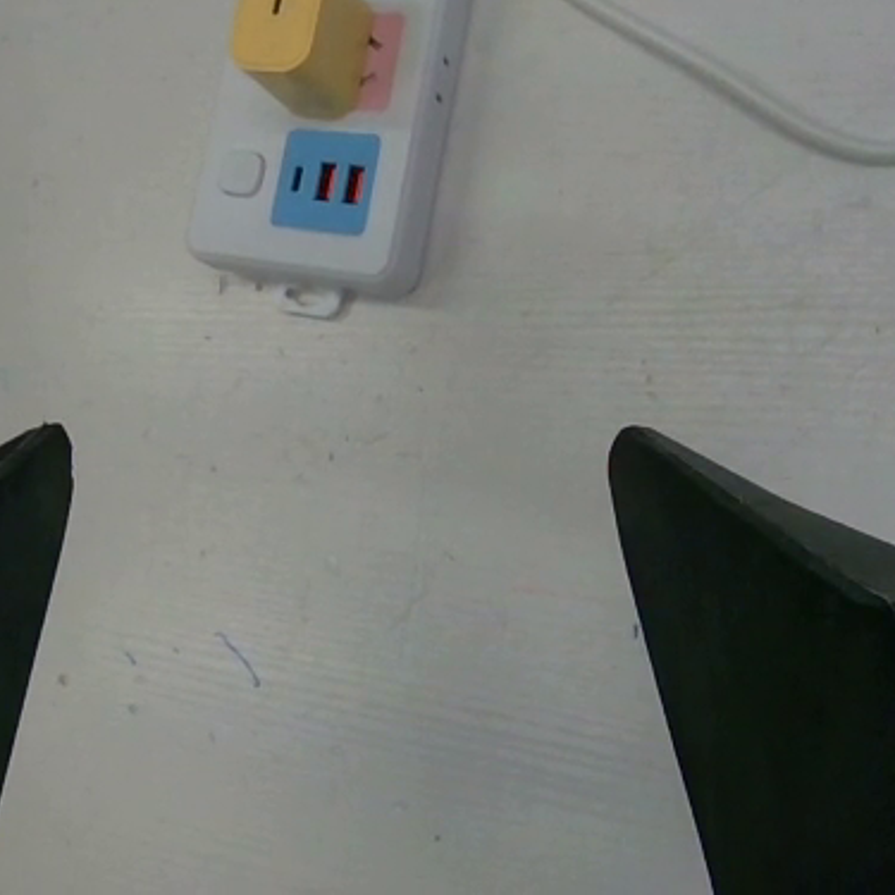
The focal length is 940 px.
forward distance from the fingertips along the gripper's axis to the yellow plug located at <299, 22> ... 162mm
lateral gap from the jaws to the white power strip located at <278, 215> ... 22mm left
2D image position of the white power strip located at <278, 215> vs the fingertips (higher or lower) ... higher
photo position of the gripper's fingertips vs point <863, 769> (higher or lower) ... higher
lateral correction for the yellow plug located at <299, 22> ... left
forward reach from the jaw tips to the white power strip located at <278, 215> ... 149mm
